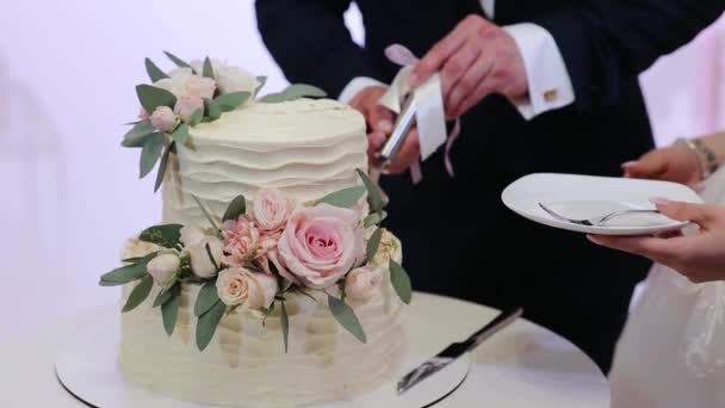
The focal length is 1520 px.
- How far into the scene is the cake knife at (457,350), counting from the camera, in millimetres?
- 1482mm
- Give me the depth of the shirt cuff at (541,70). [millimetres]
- 1667mm
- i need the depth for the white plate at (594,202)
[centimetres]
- 145.2cm
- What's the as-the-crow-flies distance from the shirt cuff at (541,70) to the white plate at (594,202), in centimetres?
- 25.9cm
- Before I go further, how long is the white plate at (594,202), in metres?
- 0.192m
